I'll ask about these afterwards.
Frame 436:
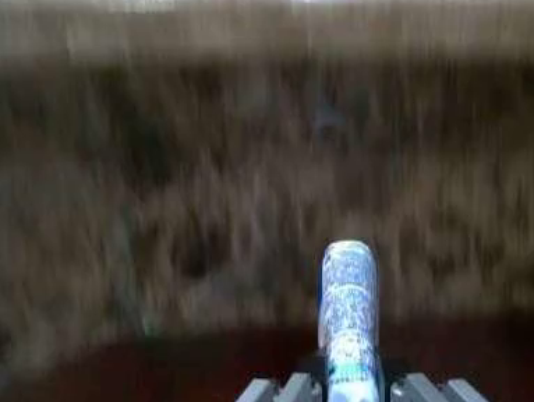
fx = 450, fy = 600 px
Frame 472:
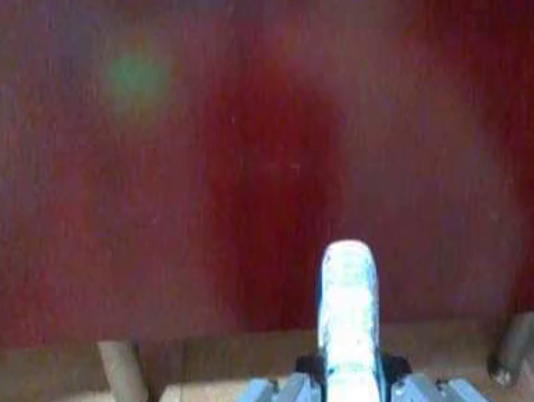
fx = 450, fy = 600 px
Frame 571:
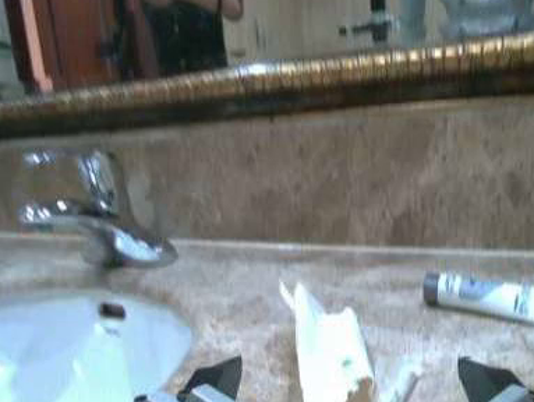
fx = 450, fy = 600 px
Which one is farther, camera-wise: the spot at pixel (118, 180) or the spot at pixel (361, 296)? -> spot at pixel (118, 180)
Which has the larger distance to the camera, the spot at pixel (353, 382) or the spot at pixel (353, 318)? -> spot at pixel (353, 318)
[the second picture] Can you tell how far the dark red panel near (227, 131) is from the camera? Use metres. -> 0.436
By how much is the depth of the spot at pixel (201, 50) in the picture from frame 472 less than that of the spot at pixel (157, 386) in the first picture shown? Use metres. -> 0.080
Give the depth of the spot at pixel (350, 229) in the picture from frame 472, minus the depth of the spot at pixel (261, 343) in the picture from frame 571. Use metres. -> 0.098
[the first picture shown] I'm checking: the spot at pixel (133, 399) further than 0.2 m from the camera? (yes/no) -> Yes.
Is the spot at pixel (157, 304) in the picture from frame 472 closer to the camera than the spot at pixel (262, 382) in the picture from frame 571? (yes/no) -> No.
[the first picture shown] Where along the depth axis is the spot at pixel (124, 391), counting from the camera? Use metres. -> 0.477
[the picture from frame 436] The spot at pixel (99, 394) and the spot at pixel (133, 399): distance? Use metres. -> 0.033
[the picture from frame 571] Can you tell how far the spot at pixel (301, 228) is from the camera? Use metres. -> 0.593
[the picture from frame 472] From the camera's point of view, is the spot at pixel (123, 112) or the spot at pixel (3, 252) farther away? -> spot at pixel (3, 252)
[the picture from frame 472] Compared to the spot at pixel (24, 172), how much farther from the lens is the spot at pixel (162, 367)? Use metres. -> 0.327
